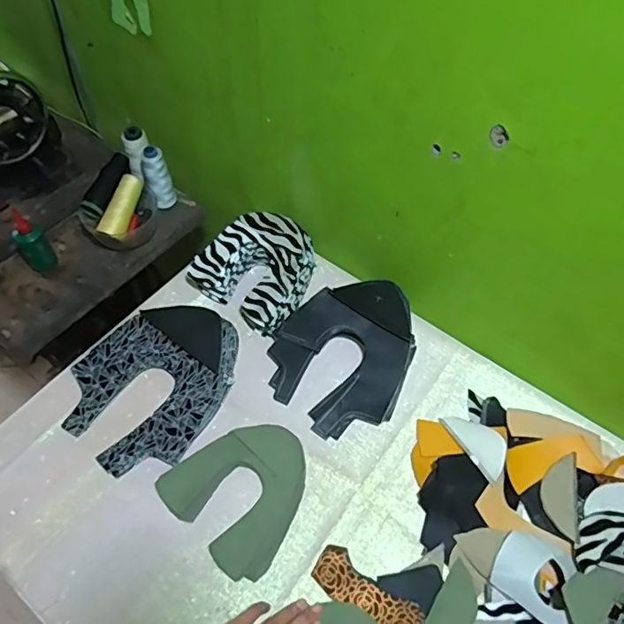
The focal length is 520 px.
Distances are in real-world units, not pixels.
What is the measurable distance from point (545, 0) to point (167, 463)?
63.2 cm

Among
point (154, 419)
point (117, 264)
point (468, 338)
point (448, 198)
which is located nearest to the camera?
point (448, 198)

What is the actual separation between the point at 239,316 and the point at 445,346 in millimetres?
313

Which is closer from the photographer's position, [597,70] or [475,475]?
[597,70]

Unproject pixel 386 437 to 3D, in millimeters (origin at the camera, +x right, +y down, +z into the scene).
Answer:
(100, 168, 696)

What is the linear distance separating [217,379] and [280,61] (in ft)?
1.327

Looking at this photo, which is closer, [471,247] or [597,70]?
[597,70]

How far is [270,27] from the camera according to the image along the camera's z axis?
59.9 cm

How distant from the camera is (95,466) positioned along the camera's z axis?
2.162ft

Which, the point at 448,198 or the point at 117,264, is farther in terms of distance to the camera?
the point at 117,264

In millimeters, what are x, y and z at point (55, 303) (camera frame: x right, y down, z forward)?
(-397, -13, 802)

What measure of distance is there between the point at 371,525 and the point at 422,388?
7.94 inches

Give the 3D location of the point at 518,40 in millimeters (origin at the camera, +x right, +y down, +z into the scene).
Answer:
(179, -236, 451)

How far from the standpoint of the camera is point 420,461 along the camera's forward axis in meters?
0.671

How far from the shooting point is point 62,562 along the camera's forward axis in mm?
602

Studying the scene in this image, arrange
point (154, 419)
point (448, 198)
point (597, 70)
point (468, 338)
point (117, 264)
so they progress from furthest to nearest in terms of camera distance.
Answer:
point (117, 264), point (468, 338), point (154, 419), point (448, 198), point (597, 70)

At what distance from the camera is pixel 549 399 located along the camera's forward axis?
0.738 meters

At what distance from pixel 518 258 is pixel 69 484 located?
0.613 meters

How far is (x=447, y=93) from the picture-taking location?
1.739 feet

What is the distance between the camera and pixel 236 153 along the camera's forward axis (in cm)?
86.9

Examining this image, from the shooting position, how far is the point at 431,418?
71.1cm

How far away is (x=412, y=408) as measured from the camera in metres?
0.718

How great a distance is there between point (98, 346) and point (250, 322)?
0.713 feet
